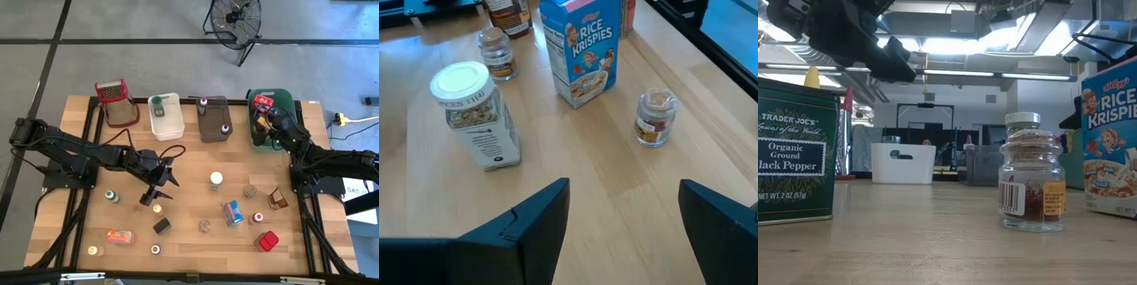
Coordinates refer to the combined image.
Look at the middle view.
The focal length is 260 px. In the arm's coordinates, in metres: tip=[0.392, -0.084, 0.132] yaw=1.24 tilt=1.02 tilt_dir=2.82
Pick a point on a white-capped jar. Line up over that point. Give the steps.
White-capped jar: pixel (475, 115)
Going straight down, the gripper lands at: (614, 268)
Gap right in the image: about -0.111 m
Gap up in the image: about 0.093 m
Image right, in the arm's axes = (cos(yaw), sin(yaw)) = (cos(1.24), sin(1.24)) = (0.325, 0.946)
Image up, in the arm's axes = (-sin(yaw), cos(yaw)) = (-0.946, 0.325)
Move = gap right * image right + gap up * image up = -0.111 * (0.325, 0.946) + 0.093 * (-0.946, 0.325) = (-0.124, -0.075) m
Target = tip + move = (0.392, -0.084) + (-0.124, -0.075) = (0.268, -0.159) m
Length of the move = sqrt((-0.124)^2 + (-0.075)^2) = 0.145 m
Lined up already (within 0.02 m)? 0.145 >= 0.02, so no
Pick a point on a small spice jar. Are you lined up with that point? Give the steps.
Small spice jar: pixel (653, 119)
Going straight down, the gripper lands at: (614, 268)
Gap right in the image: about 0.043 m
Gap up in the image: about 0.127 m
Image right, in the arm's axes = (cos(yaw), sin(yaw)) = (cos(1.24), sin(1.24)) = (0.325, 0.946)
Image up, in the arm's axes = (-sin(yaw), cos(yaw)) = (-0.946, 0.325)
Move = gap right * image right + gap up * image up = 0.043 * (0.325, 0.946) + 0.127 * (-0.946, 0.325) = (-0.106, 0.082) m
Target = tip + move = (0.392, -0.084) + (-0.106, 0.082) = (0.286, -0.002) m
Length of the move = sqrt((-0.106)^2 + 0.082^2) = 0.134 m
Lined up (within 0.02 m)? 0.134 >= 0.02, so no
